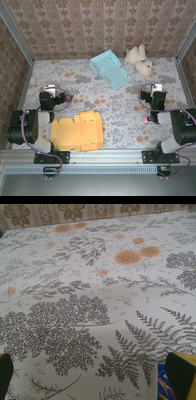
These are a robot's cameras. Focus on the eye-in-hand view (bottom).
**how much the gripper must go left-right, up-down and front-back for touching the small blue printed packet at 164,388 (cm)?**
About 5.6 cm right, 3.6 cm down and 0.7 cm forward.

